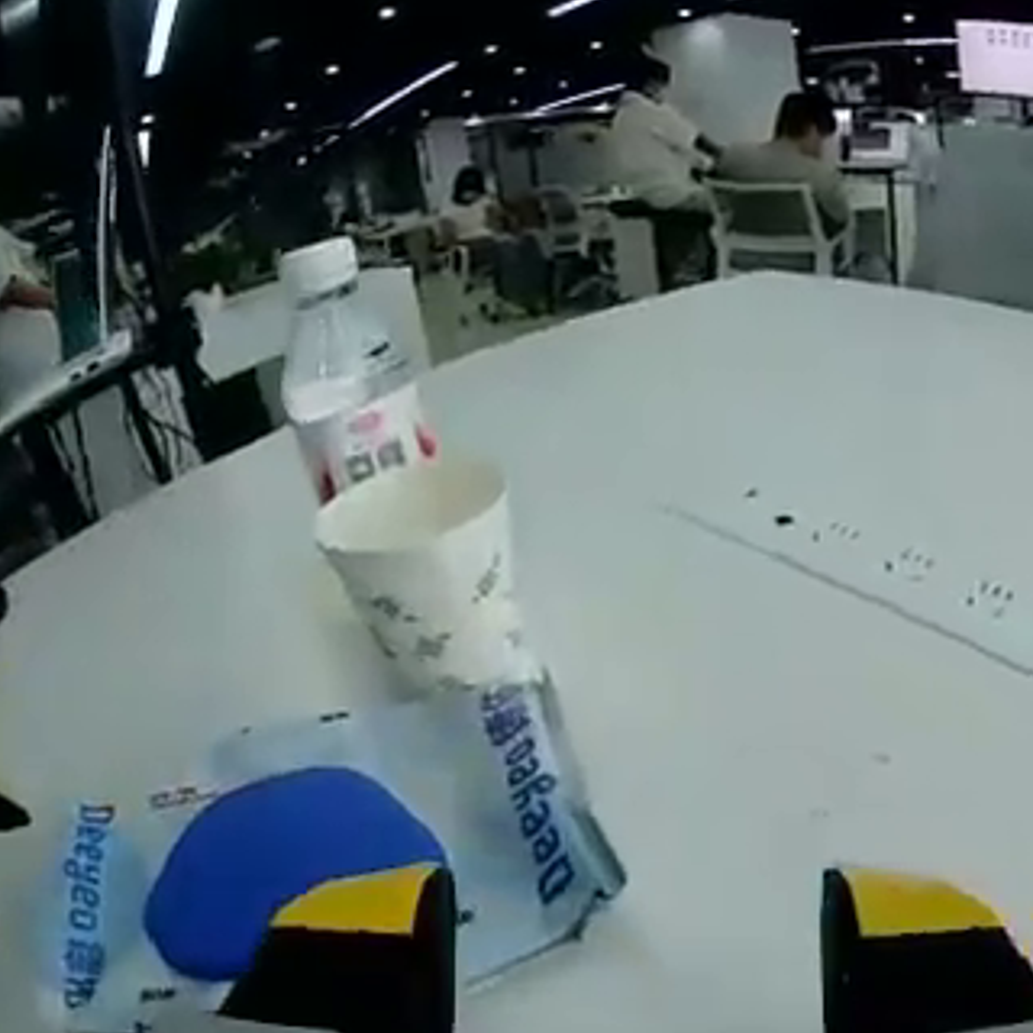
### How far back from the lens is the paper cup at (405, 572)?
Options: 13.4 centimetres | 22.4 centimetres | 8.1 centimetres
22.4 centimetres

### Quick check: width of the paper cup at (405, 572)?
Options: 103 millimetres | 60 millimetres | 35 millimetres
60 millimetres

